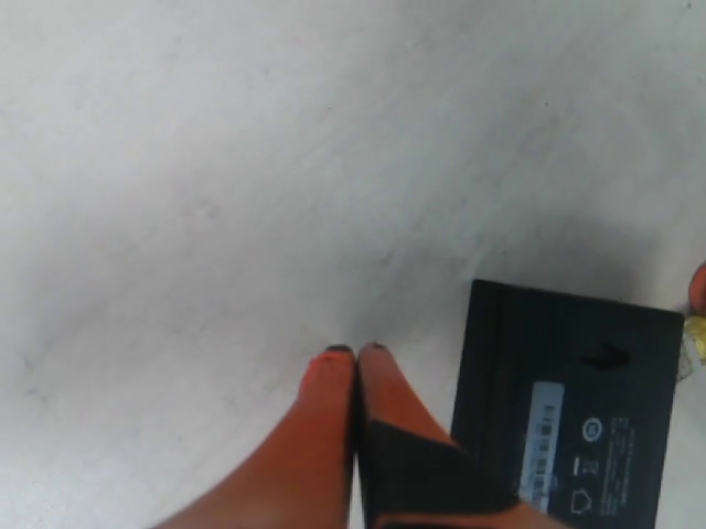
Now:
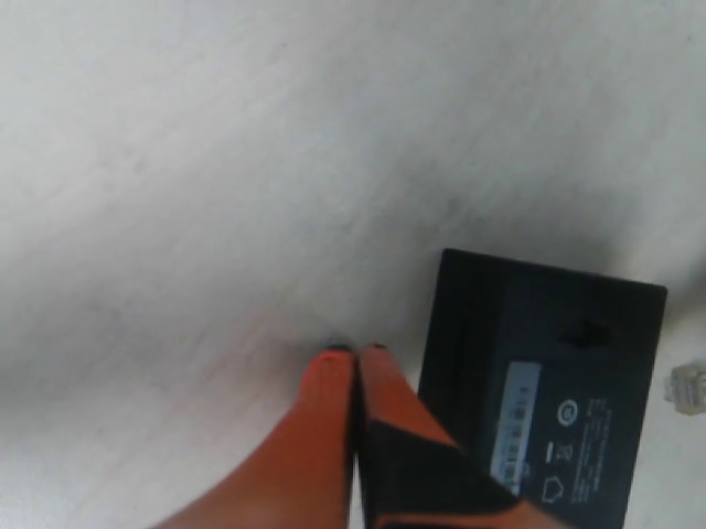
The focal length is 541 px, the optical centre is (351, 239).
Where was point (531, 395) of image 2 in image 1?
[556, 411]
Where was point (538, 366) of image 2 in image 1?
[561, 386]
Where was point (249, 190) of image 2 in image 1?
[302, 230]
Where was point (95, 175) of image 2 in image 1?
[177, 222]
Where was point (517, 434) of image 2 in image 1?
[545, 449]
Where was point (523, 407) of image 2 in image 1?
[549, 423]
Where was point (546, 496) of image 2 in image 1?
[575, 508]
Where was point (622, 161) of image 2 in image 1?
[640, 197]
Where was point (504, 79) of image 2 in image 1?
[524, 128]
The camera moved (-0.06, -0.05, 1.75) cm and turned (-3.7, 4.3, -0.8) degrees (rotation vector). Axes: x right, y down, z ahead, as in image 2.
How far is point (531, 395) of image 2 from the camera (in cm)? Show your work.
In image 1: (556, 411)
Lens distortion: small
Without the rotation = (556, 411) rotated by (3.7, -4.3, 0.8) degrees = (506, 372)
Disparity in x = 506 - 531 = -25 px
Pixels from centre = 506 - 351 = 155 px
Depth = (focal length * move right - pixels from centre * move ahead) / disparity = (541 * (-0.06) - 155 * 1.75) / (-25) = (-32.46 - 271.25) / (-25) = -303.71 / (-25) = 12.1 cm
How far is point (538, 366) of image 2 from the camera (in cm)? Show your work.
In image 1: (561, 386)
Lens distortion: small
Without the rotation = (561, 386) rotated by (3.7, -4.3, 0.8) degrees = (511, 348)
Disparity in x = 511 - 538 = -27 px
Pixels from centre = 511 - 351 = 160 px
Depth = (focal length * move right - pixels from centre * move ahead) / disparity = (541 * (-0.06) - 160 * 1.75) / (-27) = (-32.46 - 280) / (-27) = -312.46 / (-27) = 11.6 cm
